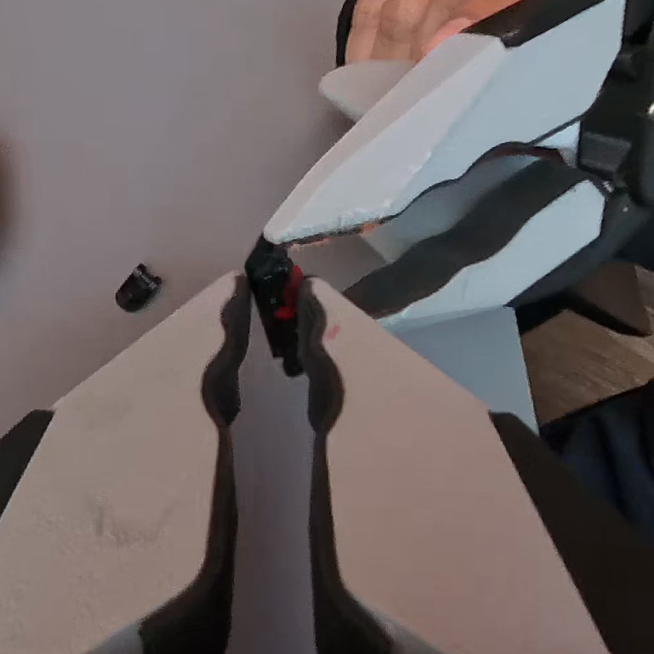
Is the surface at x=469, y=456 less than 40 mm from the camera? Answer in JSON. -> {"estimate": false}
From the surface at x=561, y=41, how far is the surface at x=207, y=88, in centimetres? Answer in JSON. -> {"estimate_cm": 13.5}
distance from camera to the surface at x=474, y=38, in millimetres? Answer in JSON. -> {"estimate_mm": 155}
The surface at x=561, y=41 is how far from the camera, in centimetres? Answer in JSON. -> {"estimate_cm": 16.2}
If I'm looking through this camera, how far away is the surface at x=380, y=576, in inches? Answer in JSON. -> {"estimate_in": 2.9}
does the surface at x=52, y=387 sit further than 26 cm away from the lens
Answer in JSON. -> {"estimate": false}
